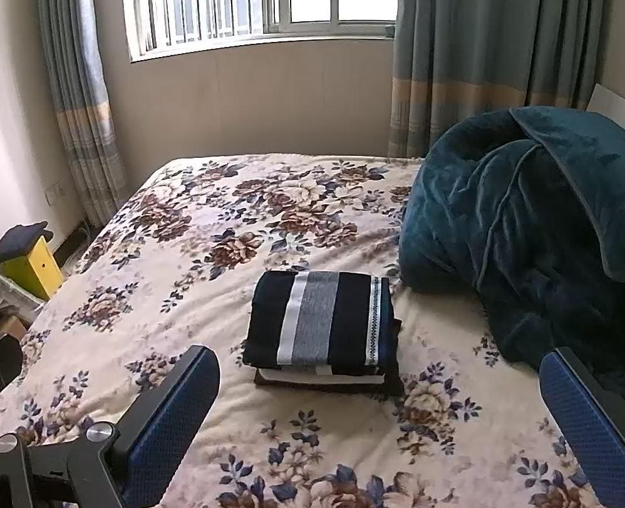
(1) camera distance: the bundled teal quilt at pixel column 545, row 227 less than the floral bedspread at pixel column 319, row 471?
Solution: No.
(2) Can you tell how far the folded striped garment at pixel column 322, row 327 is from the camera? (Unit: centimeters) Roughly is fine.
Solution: Looks like 69 cm.
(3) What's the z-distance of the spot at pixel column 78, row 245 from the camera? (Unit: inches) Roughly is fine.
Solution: Maybe 78 in.
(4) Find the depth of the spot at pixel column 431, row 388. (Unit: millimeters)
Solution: 688 mm.
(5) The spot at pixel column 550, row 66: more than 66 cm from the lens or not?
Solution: Yes.
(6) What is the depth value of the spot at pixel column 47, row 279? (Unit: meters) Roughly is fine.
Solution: I'd say 1.49 m.
